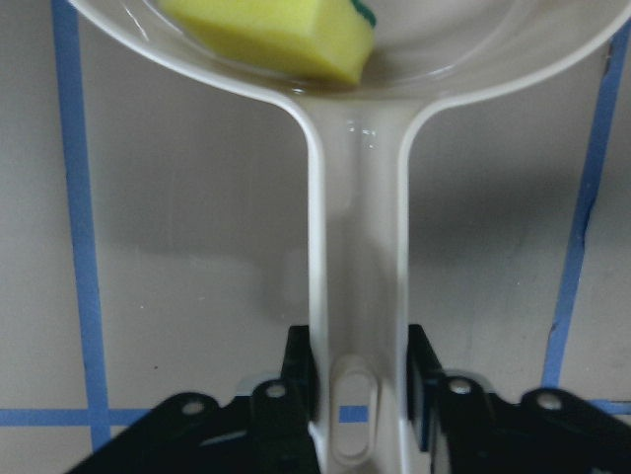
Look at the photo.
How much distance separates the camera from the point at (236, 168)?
It's about 20.5 centimetres away.
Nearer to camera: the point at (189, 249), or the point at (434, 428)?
Closer: the point at (434, 428)
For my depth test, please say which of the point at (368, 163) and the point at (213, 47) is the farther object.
The farther one is the point at (213, 47).
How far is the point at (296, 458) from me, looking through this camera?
Its depth is about 7.8 centimetres.
